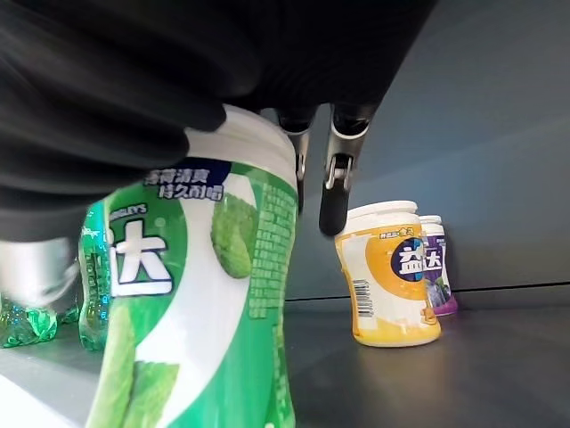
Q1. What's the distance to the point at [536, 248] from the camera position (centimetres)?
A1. The point at [536, 248] sits about 24.3cm away.

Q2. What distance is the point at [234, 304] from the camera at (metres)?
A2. I'd estimate 0.063m.

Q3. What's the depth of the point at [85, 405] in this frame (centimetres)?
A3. Roughly 12.1cm.

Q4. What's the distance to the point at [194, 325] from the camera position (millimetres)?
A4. Approximately 60mm.

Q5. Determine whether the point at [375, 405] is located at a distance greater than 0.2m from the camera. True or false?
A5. False.

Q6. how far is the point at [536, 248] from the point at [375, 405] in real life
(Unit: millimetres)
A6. Just about 253mm.

